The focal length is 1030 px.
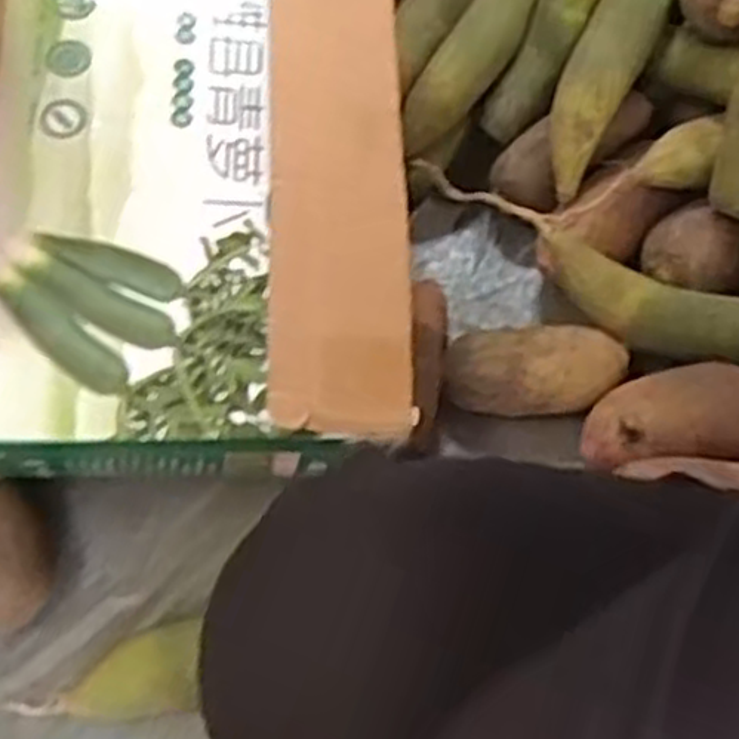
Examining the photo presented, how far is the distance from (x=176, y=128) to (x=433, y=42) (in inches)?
10.79

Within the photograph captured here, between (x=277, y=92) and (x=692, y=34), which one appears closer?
(x=277, y=92)

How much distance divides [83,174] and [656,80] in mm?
485

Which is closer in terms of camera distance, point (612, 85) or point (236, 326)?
point (236, 326)

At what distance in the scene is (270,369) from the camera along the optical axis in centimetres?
65.3

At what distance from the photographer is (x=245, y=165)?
683mm

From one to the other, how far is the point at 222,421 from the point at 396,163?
0.211 metres

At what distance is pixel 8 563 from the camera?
71.1 cm

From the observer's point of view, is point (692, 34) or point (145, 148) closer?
point (145, 148)

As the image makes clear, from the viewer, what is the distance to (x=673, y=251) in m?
0.772

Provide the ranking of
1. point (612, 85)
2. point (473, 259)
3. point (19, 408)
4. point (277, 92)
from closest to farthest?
point (19, 408) < point (277, 92) < point (612, 85) < point (473, 259)

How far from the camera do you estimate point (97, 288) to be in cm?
65.0

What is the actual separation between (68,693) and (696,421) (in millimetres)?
464

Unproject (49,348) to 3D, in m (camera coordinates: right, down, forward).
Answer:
(-0.194, -0.014, 0.641)

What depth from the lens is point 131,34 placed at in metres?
0.705

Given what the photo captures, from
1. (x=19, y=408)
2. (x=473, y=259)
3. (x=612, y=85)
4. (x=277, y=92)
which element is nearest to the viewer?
(x=19, y=408)

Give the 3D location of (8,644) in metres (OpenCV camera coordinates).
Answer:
(-0.249, 0.189, 0.752)

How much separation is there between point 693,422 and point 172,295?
365 millimetres

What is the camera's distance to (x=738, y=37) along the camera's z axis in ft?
2.519

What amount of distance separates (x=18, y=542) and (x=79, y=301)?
18.3 centimetres

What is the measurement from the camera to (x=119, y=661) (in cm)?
69.2

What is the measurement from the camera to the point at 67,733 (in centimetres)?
71.2

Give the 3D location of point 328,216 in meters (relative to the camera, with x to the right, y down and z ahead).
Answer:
(-0.028, -0.102, 0.684)
